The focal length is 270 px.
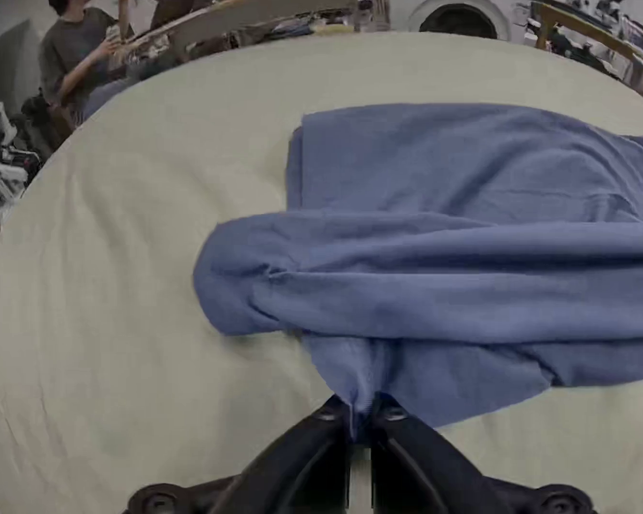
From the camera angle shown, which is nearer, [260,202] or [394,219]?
[394,219]

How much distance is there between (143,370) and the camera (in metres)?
0.14

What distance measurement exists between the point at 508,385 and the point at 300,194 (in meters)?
0.16

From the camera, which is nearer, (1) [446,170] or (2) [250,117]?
(1) [446,170]

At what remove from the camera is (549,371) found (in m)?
0.09

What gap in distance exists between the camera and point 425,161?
0.16 m

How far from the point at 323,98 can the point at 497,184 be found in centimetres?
23.4

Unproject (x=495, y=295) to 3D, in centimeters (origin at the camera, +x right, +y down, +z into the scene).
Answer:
(8.4, 1.8, 11.3)

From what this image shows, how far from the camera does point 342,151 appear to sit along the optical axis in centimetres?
17.8

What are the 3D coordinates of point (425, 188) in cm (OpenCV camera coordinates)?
(6.2, -4.2, 15.4)

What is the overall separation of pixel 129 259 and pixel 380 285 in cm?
20.1

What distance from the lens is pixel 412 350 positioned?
0.12 meters

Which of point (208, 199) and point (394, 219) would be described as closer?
point (394, 219)

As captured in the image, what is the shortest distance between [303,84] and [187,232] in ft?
0.90

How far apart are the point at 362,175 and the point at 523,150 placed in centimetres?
12.8

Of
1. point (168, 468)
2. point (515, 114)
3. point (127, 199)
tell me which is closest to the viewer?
point (168, 468)

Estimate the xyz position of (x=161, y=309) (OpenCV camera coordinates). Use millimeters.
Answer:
(-109, 33, 164)

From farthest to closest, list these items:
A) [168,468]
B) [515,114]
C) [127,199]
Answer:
1. [127,199]
2. [515,114]
3. [168,468]

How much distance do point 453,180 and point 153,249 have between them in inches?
8.74

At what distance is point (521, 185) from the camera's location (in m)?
0.15

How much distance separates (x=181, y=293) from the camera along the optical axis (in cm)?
16.8

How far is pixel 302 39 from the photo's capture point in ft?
2.00

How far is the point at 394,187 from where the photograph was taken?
15.9 cm
